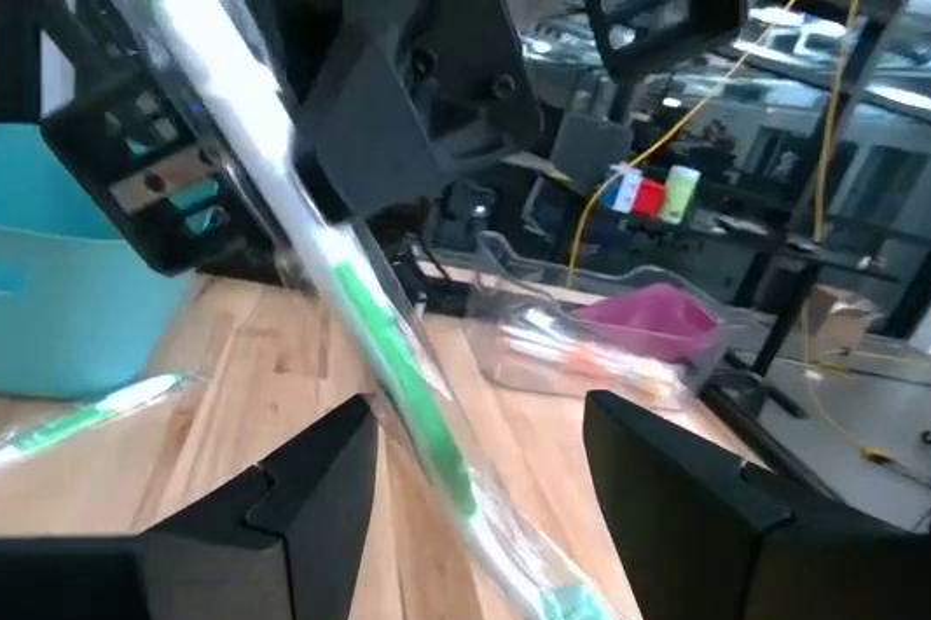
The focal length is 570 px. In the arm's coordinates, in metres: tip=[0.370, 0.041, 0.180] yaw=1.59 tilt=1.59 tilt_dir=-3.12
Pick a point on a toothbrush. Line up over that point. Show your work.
Toothbrush: at (393, 374)
Where the gripper would land: (475, 471)
Offset right in the image ≈ -0.020 m
Offset up in the image ≈ -0.010 m (measured parallel to the ground, though from here the point appears above the landing spot)
Image right, in the arm's axes = (cos(yaw), sin(yaw)) = (cos(1.59), sin(1.59)) = (-0.019, 1.000)
Image up, in the arm's axes = (-sin(yaw), cos(yaw)) = (-1.000, -0.019)
Move = offset right · image right + offset up · image up = -0.020 · (-0.019, 1.000) + (-0.010) · (-1.000, -0.019) = (0.010, -0.020) m
New position = tip + move = (0.370, 0.041) + (0.010, -0.020) = (0.380, 0.021) m
Length of the move = √(0.010² + (-0.020)²) = 0.022 m
Lined up to begin with (within 0.02 m)? 0.022 ≥ 0.02, so no
